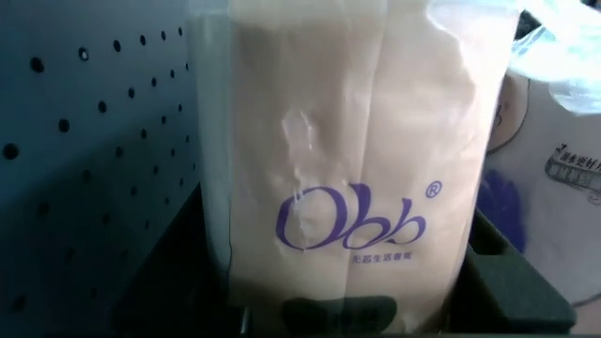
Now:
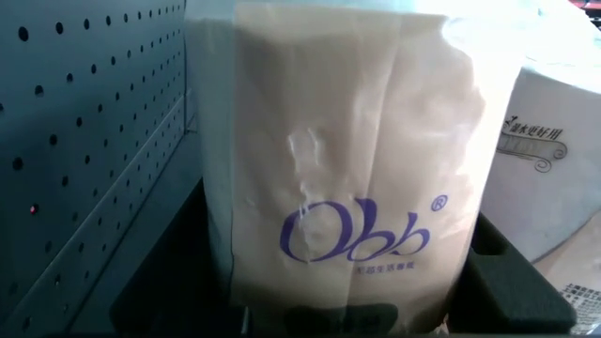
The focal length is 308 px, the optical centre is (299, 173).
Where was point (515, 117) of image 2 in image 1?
[563, 146]
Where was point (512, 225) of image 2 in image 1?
[573, 256]
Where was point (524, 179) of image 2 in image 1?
[579, 210]
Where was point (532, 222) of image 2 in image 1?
[594, 254]
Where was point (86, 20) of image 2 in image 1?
[180, 105]
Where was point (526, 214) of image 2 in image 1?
[586, 246]
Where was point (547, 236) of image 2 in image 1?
out of view
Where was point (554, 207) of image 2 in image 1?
out of view
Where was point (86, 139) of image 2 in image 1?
[187, 194]
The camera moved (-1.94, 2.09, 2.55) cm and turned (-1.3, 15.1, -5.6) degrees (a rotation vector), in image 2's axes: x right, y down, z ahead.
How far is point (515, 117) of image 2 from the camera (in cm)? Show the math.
Same point in image 1: (563, 146)
Lens distortion: small
Corrected for the turn = (563, 146) rotated by (1.3, -15.1, 5.6) degrees = (448, 162)
Disparity in x = 448 - 515 = -67 px
Pixels from centre = 448 - 299 = 149 px
Depth = (focal length * move right - pixels from centre * move ahead) / disparity = (308 * (-1.94) - 149 * 2.55) / (-67) = (-597.52 - 379.95) / (-67) = -977.47 / (-67) = 14.6 cm
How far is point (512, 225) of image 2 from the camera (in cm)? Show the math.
Same point in image 1: (573, 256)
Lens distortion: small
Corrected for the turn = (573, 256) rotated by (1.3, -15.1, 5.6) degrees = (445, 254)
Disparity in x = 445 - 512 = -67 px
Pixels from centre = 445 - 299 = 146 px
Depth = (focal length * move right - pixels from centre * move ahead) / disparity = (308 * (-1.94) - 146 * 2.55) / (-67) = (-597.52 - 372.3) / (-67) = -969.82 / (-67) = 14.5 cm
